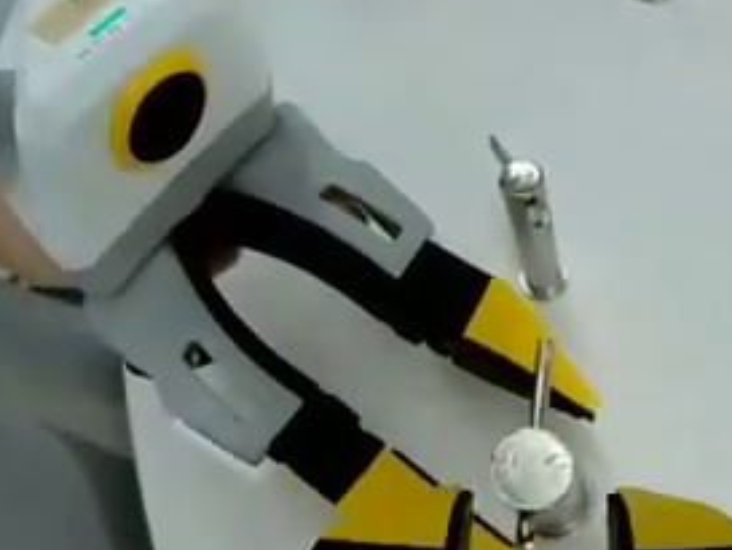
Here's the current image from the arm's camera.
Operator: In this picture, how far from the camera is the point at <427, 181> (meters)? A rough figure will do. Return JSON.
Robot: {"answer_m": 0.25}
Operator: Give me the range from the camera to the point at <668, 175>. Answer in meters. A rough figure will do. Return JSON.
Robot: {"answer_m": 0.21}
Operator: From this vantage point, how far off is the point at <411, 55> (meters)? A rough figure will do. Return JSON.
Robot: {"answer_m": 0.31}
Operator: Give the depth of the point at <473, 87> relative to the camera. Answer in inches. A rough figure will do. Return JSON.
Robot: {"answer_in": 11}
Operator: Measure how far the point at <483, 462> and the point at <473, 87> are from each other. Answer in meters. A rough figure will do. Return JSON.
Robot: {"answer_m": 0.19}
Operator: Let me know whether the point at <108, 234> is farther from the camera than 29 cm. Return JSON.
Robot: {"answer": false}
